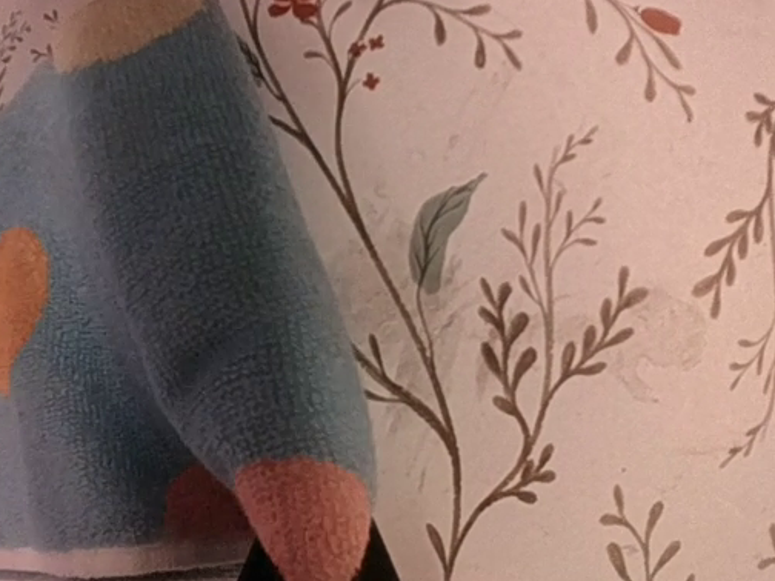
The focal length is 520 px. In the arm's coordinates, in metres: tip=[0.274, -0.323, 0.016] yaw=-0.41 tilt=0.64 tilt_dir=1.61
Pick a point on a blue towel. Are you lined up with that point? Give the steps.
Blue towel: at (108, 375)
Spot straight below the gripper: (336, 513)
Gap right in the picture ≈ -0.044 m
Gap up in the picture ≈ 0.030 m
Picture right, in the arm's axes = (cos(yaw), sin(yaw)) = (cos(-0.41), sin(-0.41)) = (0.917, -0.399)
Picture up, in the arm's axes = (-sin(yaw), cos(yaw)) = (0.399, 0.917)
Move = gap right × picture right + gap up × picture up = -0.044 × (0.917, -0.399) + 0.030 × (0.399, 0.917) = (-0.028, 0.045) m
Goal = tip + move = (0.274, -0.323) + (-0.028, 0.045) = (0.246, -0.278) m
Length of the move = √((-0.028)² + 0.045²) = 0.053 m
Lined up (within 0.02 m)? 0.053 ≥ 0.02, so no
